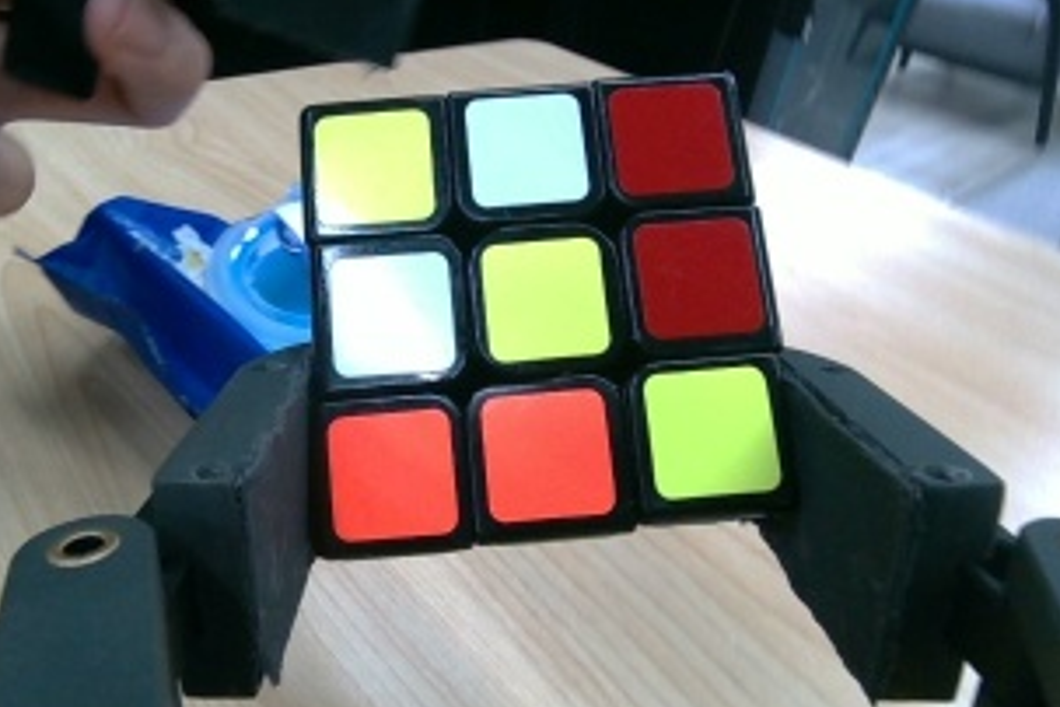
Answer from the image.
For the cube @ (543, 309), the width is 5.9 cm.
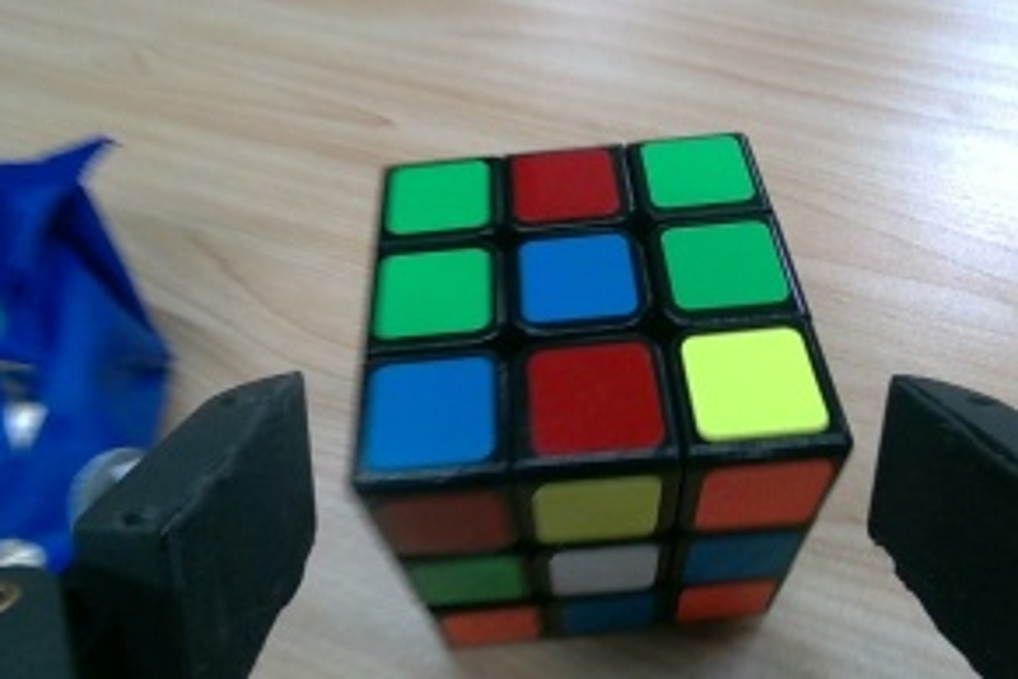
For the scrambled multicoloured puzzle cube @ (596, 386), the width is 4.6 cm.
